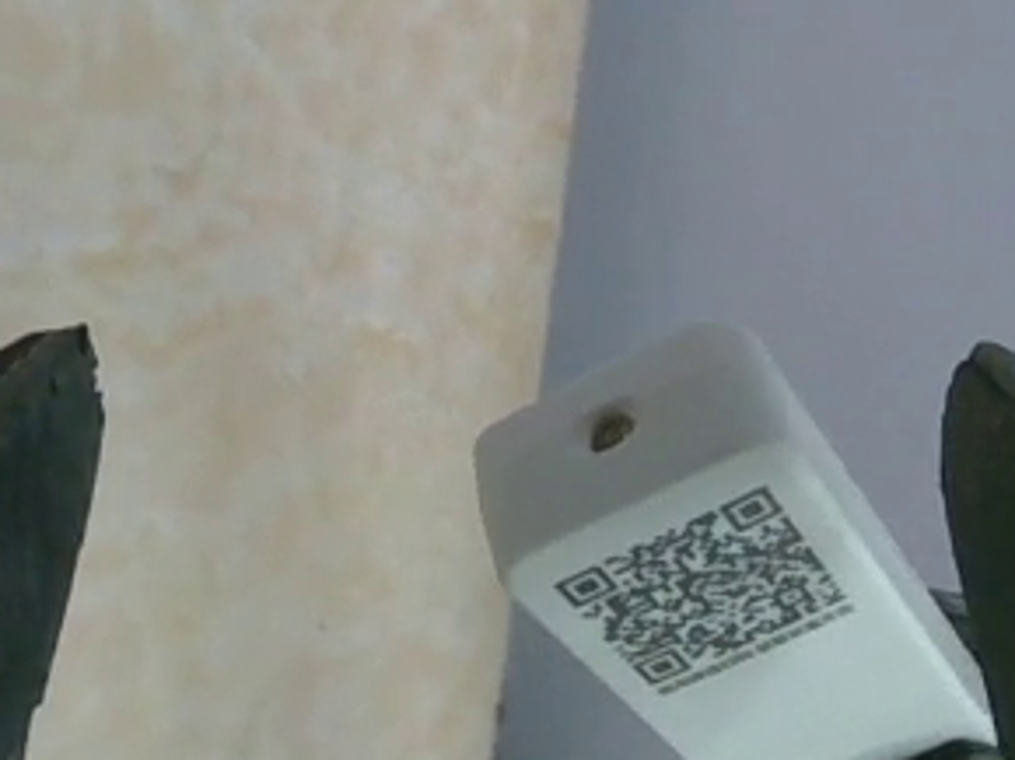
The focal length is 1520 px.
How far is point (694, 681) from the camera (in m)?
0.176
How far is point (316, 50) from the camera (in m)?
0.589
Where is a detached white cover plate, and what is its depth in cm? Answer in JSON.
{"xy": [691, 541], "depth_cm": 16.0}
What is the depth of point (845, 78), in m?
0.785
